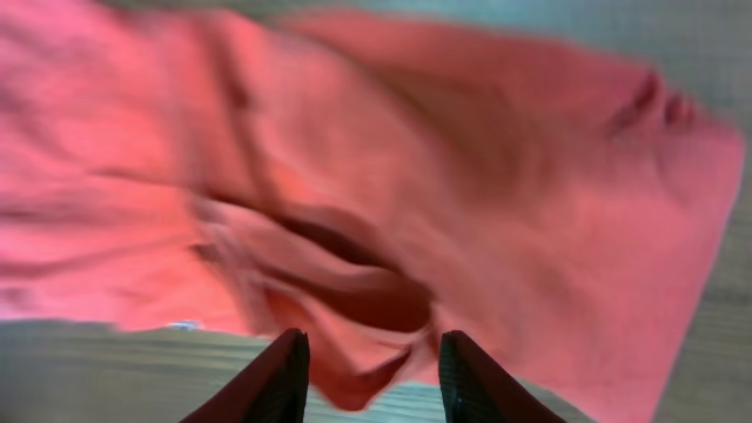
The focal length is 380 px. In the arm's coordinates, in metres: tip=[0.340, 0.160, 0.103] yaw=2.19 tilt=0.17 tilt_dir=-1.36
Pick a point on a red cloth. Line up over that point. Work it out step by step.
Red cloth: pixel (427, 178)
Where the gripper would land: (405, 207)
Error right in the image ≈ 0.010 m
Error up in the image ≈ 0.015 m
Image right, in the arm's axes = (cos(yaw), sin(yaw)) = (cos(2.19), sin(2.19)) = (-0.580, 0.814)
Image up, in the arm's axes = (-sin(yaw), cos(yaw)) = (-0.814, -0.580)
Move = error right * image right + error up * image up = 0.010 * (-0.580, 0.814) + 0.015 * (-0.814, -0.580) = (-0.018, -0.001) m
Target = tip + move = (0.340, 0.160) + (-0.018, -0.001) = (0.322, 0.159) m
Length of the move = sqrt((-0.018)^2 + (-0.001)^2) = 0.018 m
Already lined up (within 0.02 m)? 0.018 < 0.02, so yes
